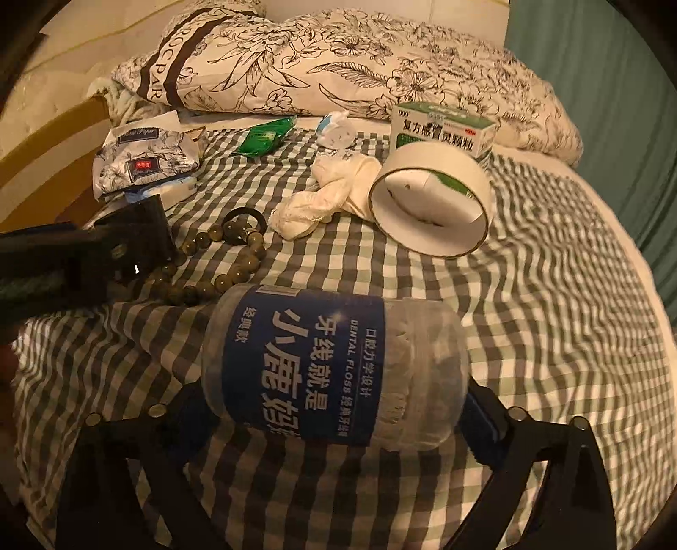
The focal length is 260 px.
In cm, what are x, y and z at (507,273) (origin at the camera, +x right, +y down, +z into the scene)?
(12.0, -0.7, 15.7)

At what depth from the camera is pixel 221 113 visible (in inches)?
17.21

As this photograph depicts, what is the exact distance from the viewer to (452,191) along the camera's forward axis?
186 mm

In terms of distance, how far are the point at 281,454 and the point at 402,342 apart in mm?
77

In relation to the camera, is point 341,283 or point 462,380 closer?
point 462,380

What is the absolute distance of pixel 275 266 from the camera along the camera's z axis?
168mm

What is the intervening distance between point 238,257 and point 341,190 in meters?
0.085

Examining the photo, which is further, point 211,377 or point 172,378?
point 172,378

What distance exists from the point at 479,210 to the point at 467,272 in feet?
0.188

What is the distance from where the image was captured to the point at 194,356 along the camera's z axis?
119 mm

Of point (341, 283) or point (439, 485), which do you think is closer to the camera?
point (439, 485)

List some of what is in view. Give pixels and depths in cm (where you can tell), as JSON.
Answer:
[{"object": "clear floss jar", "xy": [334, 368]}, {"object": "checked bed sheet", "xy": [529, 296], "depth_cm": 15.0}, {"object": "tape roll", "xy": [432, 199], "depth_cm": 18.6}, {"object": "crumpled white cloth", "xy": [330, 191], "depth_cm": 17.0}]

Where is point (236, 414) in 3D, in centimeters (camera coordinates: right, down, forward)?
(-3.5, 4.5, 7.6)

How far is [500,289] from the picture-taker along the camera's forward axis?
6.07 inches

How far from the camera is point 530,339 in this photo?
0.125 m

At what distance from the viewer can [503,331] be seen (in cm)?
13.2

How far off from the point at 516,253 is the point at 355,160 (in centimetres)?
14.5

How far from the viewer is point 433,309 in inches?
3.37
